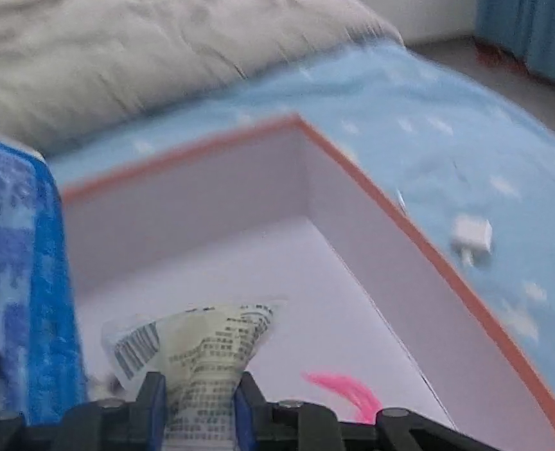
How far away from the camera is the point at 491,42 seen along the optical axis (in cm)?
206.3

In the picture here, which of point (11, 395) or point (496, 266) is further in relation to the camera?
point (496, 266)

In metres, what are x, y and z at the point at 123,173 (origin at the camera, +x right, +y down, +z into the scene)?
(-0.128, -0.045, 0.388)

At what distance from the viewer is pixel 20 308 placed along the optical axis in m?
0.159

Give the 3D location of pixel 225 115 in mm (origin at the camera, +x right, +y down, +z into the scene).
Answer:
(-68, -152, 649)

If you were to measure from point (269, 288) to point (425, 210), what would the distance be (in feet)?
0.646

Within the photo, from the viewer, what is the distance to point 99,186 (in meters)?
0.383

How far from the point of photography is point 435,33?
2007 mm

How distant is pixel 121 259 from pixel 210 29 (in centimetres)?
50.2

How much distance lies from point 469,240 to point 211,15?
63.6cm

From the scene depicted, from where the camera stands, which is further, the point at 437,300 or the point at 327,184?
the point at 327,184

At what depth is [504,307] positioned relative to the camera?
0.400 m

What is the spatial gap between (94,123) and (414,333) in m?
0.490

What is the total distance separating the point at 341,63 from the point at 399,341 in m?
0.527

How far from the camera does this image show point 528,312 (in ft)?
1.289

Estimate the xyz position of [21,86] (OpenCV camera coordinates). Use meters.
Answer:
(-0.348, -0.204, 0.581)

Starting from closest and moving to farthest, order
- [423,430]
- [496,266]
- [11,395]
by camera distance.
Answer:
[423,430] < [11,395] < [496,266]

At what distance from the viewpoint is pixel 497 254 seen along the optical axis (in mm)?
447

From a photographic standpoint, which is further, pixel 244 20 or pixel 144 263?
pixel 244 20

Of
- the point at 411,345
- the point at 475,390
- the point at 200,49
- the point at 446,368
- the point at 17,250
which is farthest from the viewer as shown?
the point at 200,49

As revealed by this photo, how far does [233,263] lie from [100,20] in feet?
2.058

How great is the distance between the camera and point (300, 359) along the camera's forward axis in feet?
1.221

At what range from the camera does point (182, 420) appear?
13.1 cm
